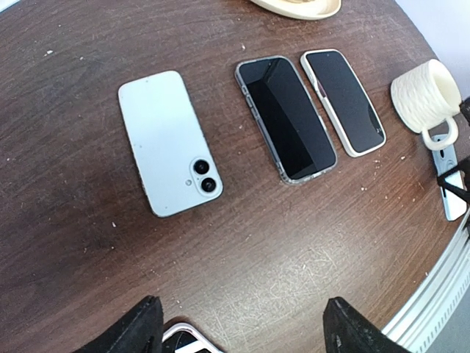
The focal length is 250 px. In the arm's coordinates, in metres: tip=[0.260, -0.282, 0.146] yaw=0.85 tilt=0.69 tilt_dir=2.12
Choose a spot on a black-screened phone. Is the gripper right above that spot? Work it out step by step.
Black-screened phone: at (277, 98)
Spot straight below the gripper: (208, 271)
Error right in the picture ≈ 0.066 m
Error up in the picture ≈ 0.182 m
Picture right, in the arm's axes = (cos(yaw), sin(yaw)) = (cos(0.85), sin(0.85)) = (0.660, 0.751)
Picture up, in the arm's axes = (-sin(yaw), cos(yaw)) = (-0.751, 0.660)
Move = error right × picture right + error up × picture up = 0.066 × (0.660, 0.751) + 0.182 × (-0.751, 0.660) = (-0.093, 0.170) m
New position = tip + move = (0.260, -0.282) + (-0.093, 0.170) = (0.167, -0.112) m
Distance to move = √((-0.093)² + 0.170²) = 0.194 m
Lined up (within 0.02 m)? 0.194 ≥ 0.02, so no
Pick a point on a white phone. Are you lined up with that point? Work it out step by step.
White phone: at (444, 158)
Spot straight below the gripper: (208, 271)
Error right in the picture ≈ 0.388 m
Error up in the picture ≈ 0.152 m
Picture right, in the arm's axes = (cos(yaw), sin(yaw)) = (cos(0.85), sin(0.85)) = (0.660, 0.751)
Picture up, in the arm's axes = (-sin(yaw), cos(yaw)) = (-0.751, 0.660)
Move = error right × picture right + error up × picture up = 0.388 × (0.660, 0.751) + 0.152 × (-0.751, 0.660) = (0.142, 0.392) m
New position = tip + move = (0.260, -0.282) + (0.142, 0.392) = (0.402, 0.110) m
Distance to move = √(0.142² + 0.392²) = 0.417 m
Lined up (within 0.02 m)? 0.417 ≥ 0.02, so no
